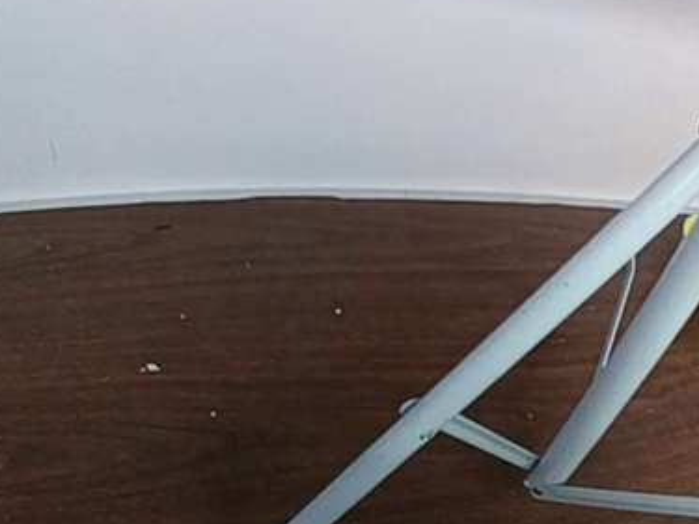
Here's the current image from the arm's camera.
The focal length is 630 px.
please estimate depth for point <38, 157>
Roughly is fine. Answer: Somewhere near 20 inches.
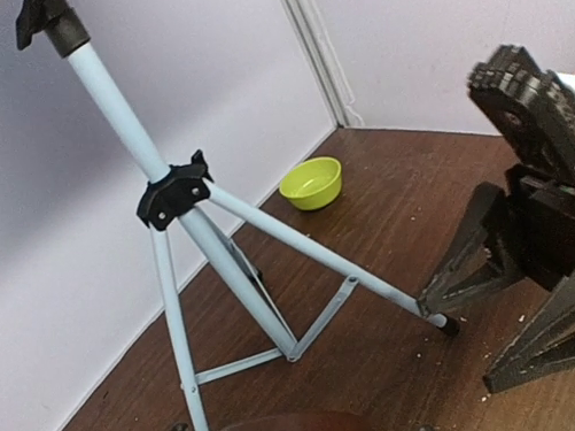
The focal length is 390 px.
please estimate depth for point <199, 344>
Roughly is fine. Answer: Somewhere near 21 inches.
